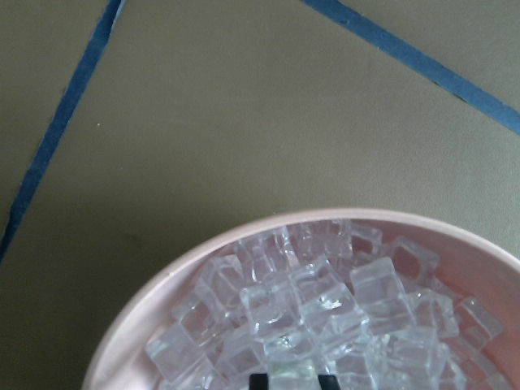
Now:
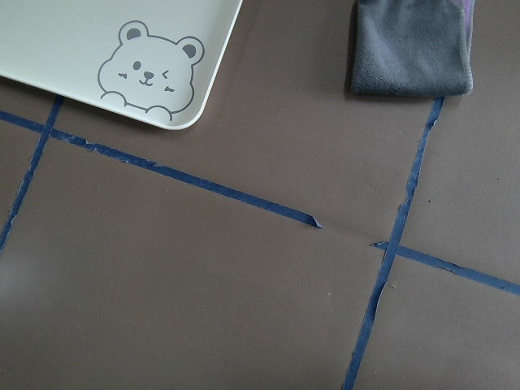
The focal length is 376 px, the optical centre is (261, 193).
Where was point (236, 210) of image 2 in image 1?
out of view
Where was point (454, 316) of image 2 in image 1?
[245, 55]
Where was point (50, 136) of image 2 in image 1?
out of view
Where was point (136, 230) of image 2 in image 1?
out of view
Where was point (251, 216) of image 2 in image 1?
out of view
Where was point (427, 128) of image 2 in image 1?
out of view
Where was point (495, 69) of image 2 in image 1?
out of view
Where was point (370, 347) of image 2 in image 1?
[92, 81]
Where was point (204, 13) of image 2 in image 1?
out of view
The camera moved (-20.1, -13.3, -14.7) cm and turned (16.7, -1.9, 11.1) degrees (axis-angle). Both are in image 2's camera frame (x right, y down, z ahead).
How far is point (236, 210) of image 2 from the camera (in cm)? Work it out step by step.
Same point in image 1: out of view, so can't triangulate
Depth: about 39.5 cm
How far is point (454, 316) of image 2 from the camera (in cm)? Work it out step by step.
Same point in image 1: (245, 55)
Lens distortion: small
Without the rotation = (245, 55) rotated by (-16.7, 1.9, -11.1) degrees = (244, 174)
Shift in x = 244 - 454 = -210 px
Pixels from centre = 244 - 261 = -17 px
Depth = (focal length * move right - pixels from centre * move ahead) / shift = (376 * (-20.1) - (-17) * (-14.7)) / (-210) = (-7557.6 - 249.9) / (-210) = -7807.5 / (-210) = 37.2 cm
